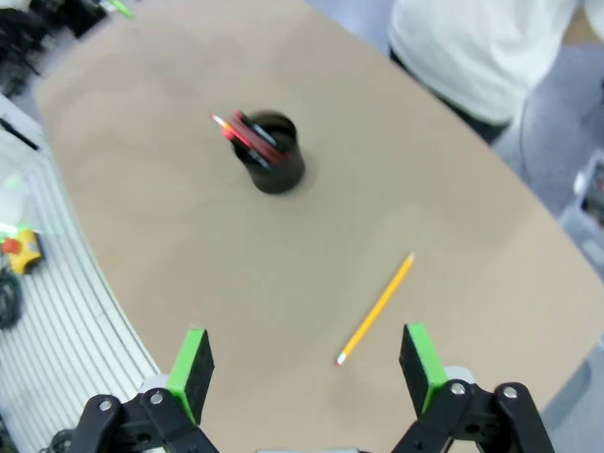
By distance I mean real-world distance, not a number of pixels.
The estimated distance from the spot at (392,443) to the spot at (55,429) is 28.3 inches.
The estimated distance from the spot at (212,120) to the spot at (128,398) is 21.6 inches.
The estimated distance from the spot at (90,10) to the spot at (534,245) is 75.7 inches.
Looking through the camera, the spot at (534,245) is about 17.8 inches away.
